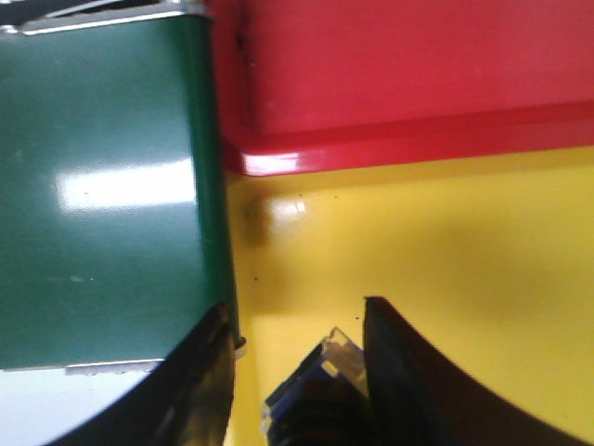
**Compare point (x=152, y=141) with point (x=471, y=19): which one is closer to the camera?**
point (x=152, y=141)

**Check whether the distance from the camera to point (x=523, y=341) is below 11 centimeters. Yes or no?**
no

**How far do you reckon point (x=406, y=183) is from point (x=523, y=341) (cm)?**
11.0 centimeters

**Point (x=119, y=55) and point (x=31, y=377): which one is nearer to the camera?**
point (x=119, y=55)

**I'd like the distance from the camera to point (x=406, y=183). I need it in cm.**
25.6 centimeters

